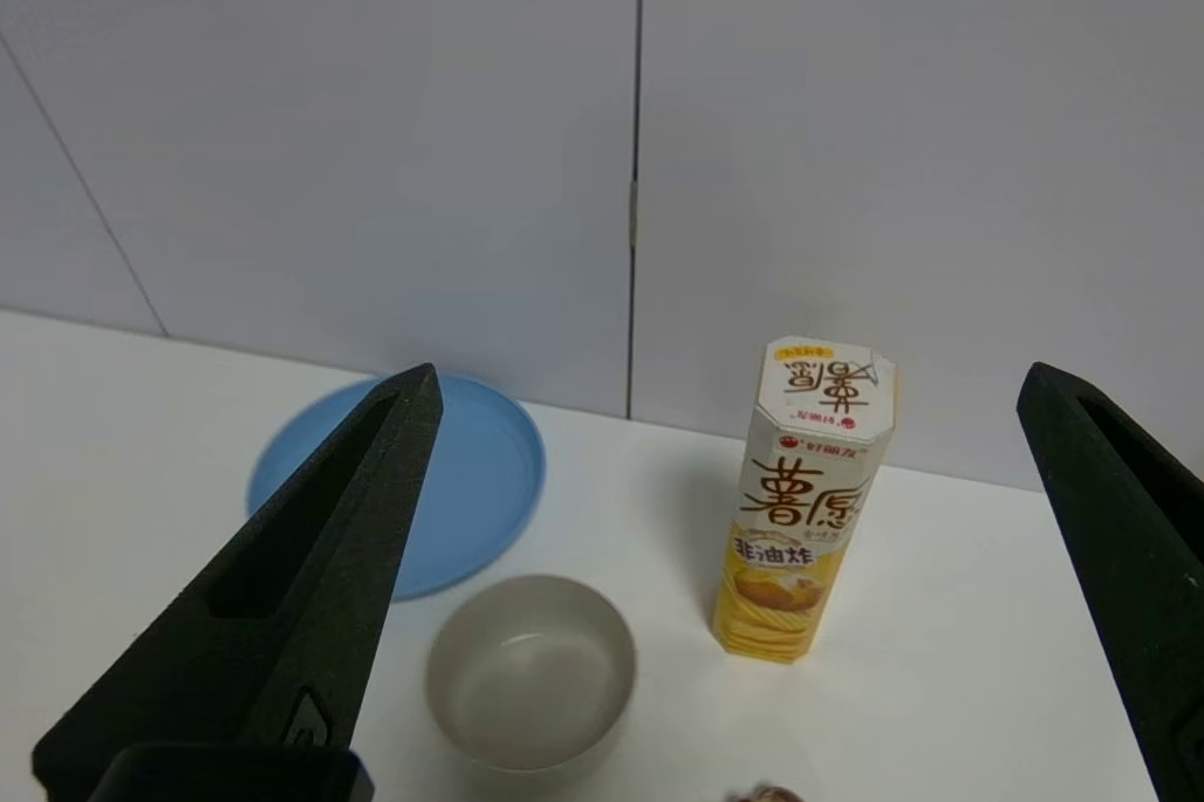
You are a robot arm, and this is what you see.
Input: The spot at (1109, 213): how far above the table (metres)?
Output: 0.239 meters
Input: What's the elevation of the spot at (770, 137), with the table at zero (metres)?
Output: 0.256 meters
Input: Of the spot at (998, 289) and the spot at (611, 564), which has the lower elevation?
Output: the spot at (611, 564)
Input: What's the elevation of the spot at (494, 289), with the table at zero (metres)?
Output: 0.114 meters
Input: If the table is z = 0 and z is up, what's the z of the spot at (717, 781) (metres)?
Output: 0.000 meters
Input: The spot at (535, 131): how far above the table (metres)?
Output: 0.239 meters
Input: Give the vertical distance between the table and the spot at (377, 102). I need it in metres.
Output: 0.245 meters
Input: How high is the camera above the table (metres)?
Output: 0.444 meters
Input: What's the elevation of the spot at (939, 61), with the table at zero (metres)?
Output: 0.307 meters
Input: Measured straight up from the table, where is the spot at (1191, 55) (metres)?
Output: 0.324 meters
